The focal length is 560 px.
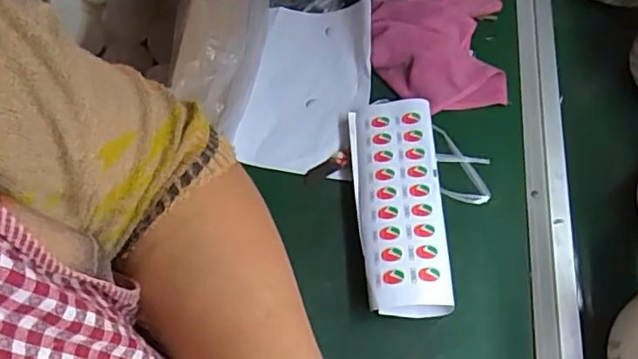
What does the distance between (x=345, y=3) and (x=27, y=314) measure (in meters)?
0.578

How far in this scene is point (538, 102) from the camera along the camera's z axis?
624mm

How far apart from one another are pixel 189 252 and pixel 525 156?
0.424 metres

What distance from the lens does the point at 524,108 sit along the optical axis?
621 mm

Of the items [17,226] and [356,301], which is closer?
[17,226]

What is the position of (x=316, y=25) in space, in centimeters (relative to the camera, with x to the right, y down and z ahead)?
(-0.3, -19.3, 70.1)

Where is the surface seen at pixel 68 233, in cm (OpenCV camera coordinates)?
(-10.9, 2.4, 24.2)

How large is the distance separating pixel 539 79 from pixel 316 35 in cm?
26.8

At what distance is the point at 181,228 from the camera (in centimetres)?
28.9

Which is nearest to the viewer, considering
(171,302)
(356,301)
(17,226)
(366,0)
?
(17,226)

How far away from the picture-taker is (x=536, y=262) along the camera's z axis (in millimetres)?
544

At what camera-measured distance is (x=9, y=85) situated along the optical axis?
0.220 metres

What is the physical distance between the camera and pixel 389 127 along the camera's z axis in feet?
1.966

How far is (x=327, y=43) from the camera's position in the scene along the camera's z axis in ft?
2.237

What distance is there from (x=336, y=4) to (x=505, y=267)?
0.385 m

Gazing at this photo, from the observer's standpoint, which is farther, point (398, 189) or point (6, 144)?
point (398, 189)

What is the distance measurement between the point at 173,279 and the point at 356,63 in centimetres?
42.3

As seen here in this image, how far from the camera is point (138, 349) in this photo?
0.248m

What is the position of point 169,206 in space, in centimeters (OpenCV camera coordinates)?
(-7.8, 1.4, 29.1)

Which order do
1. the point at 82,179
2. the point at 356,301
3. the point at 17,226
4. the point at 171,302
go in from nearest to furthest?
the point at 17,226 → the point at 82,179 → the point at 171,302 → the point at 356,301

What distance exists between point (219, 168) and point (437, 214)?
0.943 ft

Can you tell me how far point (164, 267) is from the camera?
0.947 feet

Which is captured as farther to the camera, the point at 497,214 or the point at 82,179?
the point at 497,214
